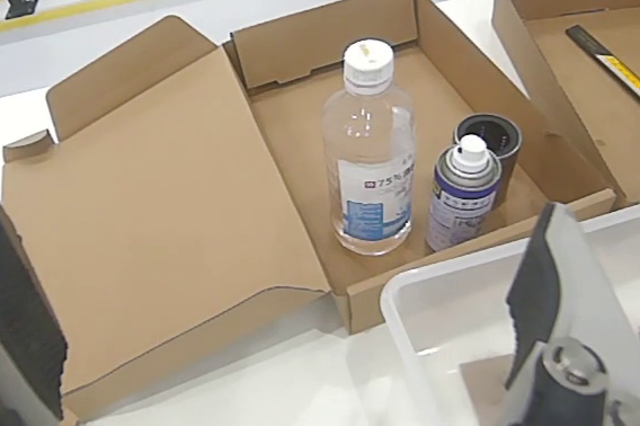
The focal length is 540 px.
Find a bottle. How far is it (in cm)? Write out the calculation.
Pixel: (367, 161)
Edges: (325, 151), (416, 142)
Size in the image = √((416 − 325)² + (151 − 142)²) = 91 px
Real size ≈ 6.2 cm
Depth = focal length × real size / size in the image = 540 × 6.2 / 91 = 36.8 cm
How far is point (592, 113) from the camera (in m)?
0.510
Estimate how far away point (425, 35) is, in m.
0.583
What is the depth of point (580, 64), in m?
0.553
